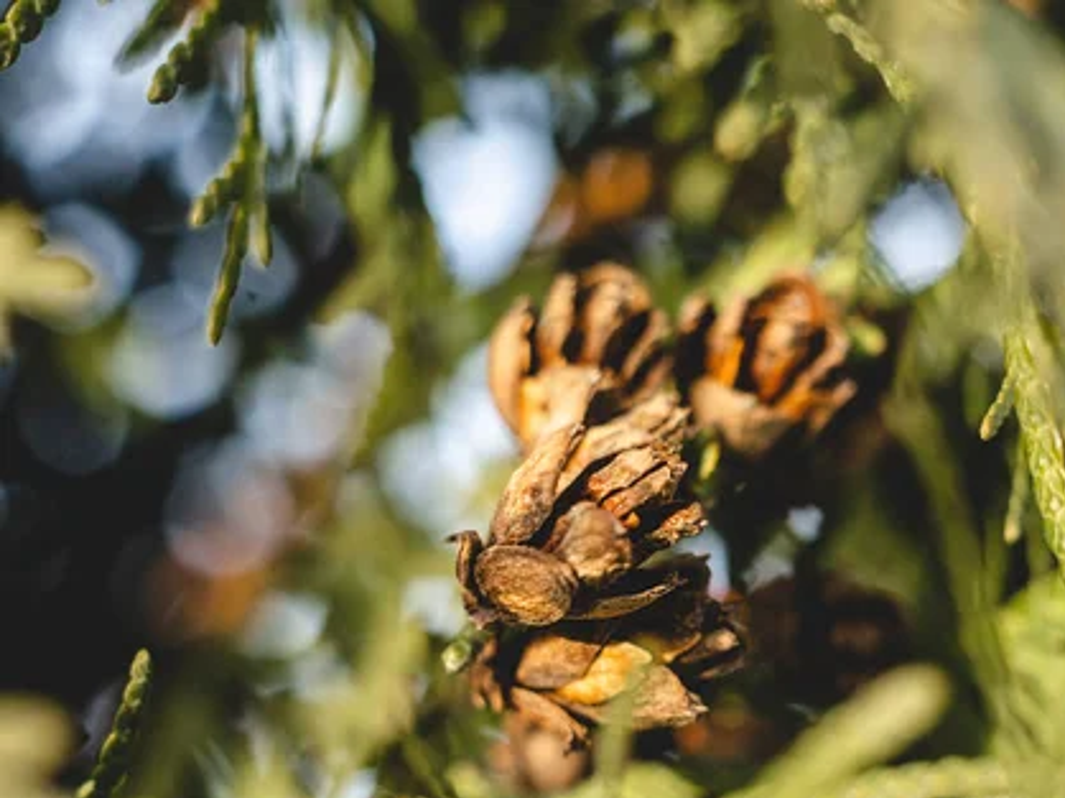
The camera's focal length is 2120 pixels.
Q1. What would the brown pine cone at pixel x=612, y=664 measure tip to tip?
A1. 1.4 centimeters or so.

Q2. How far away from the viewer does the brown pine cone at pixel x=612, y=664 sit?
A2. It's roughly 10.4 centimeters from the lens.

